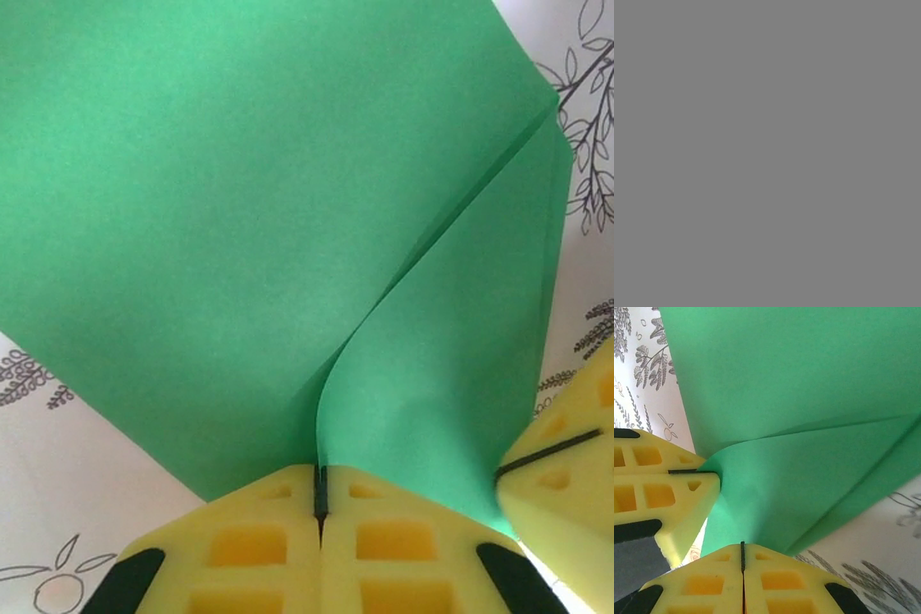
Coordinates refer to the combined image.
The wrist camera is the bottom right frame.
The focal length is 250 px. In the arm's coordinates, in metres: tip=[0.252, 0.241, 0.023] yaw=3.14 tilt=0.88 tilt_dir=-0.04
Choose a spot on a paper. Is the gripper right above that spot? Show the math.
Paper: pixel (808, 403)
Spot straight below the gripper: (756, 546)
Gap right in the image ≈ 0.014 m
Gap up in the image ≈ 0.057 m
Image right, in the arm's axes = (cos(yaw), sin(yaw)) = (cos(3.14), sin(3.14)) = (-1.000, 0.002)
Image up, in the arm's axes = (-sin(yaw), cos(yaw)) = (-0.002, -1.000)
Move = gap right × image right + gap up × image up = 0.014 × (-1.000, 0.002) + 0.057 × (-0.002, -1.000) = (-0.014, -0.057) m
Target = tip + move = (0.252, 0.241) + (-0.014, -0.057) = (0.238, 0.184) m
Distance to move = √((-0.014)² + (-0.057)²) = 0.059 m
Lined up (within 0.02 m)? 0.059 ≥ 0.02, so no
